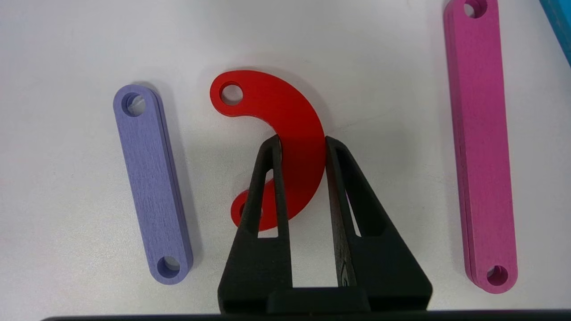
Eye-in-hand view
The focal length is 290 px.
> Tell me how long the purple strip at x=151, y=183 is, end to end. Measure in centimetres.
8.8cm or so.
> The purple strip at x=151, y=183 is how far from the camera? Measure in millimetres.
Around 123mm.
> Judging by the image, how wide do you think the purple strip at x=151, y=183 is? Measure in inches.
Probably around 0.8in.
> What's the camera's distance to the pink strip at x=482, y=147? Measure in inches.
Roughly 4.7in.
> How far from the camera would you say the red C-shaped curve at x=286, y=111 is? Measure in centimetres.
The depth is 11.5cm.
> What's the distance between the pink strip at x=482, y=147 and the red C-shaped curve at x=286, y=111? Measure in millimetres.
The distance is about 83mm.
